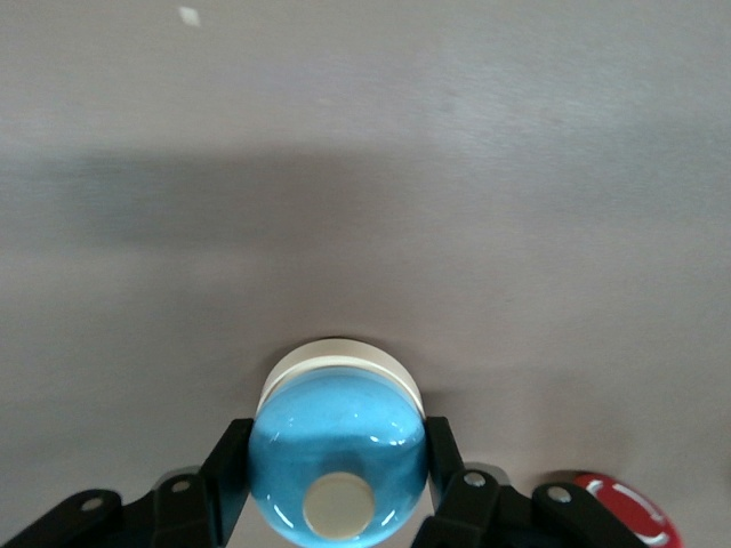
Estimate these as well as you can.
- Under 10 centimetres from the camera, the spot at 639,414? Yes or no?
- No.
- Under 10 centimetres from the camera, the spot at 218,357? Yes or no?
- No.
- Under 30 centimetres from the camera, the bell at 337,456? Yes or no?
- Yes.
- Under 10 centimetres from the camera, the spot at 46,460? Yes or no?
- No.
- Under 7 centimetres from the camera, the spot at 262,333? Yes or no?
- No.
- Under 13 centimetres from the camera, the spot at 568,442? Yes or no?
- No.
